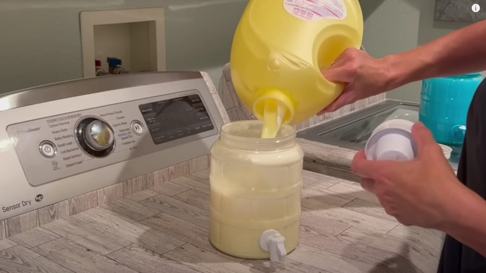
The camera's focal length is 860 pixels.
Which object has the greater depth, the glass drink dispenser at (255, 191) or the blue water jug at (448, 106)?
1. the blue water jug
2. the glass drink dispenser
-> 1
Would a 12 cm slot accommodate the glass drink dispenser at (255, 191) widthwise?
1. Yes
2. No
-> 2
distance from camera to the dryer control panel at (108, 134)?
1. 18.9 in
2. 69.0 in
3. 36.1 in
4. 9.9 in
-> 2
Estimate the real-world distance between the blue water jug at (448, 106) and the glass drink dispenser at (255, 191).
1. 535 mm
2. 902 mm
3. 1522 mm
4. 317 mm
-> 2
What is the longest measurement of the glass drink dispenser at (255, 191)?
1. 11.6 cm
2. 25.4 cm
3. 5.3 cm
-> 2
